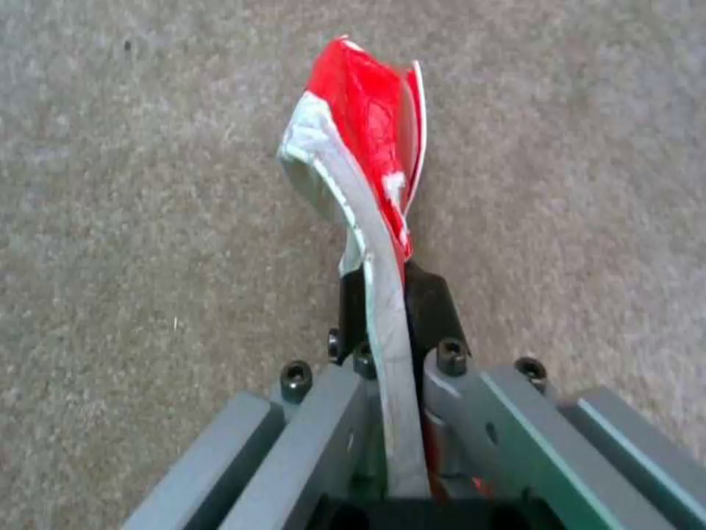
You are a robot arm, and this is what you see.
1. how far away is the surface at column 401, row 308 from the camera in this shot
About 0.106 meters
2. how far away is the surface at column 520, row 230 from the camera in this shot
About 0.179 meters
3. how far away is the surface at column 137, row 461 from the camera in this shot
About 0.137 meters
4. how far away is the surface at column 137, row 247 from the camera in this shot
About 0.155 meters
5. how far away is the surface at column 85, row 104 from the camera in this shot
About 0.167 meters
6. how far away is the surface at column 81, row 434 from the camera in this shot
About 0.137 meters
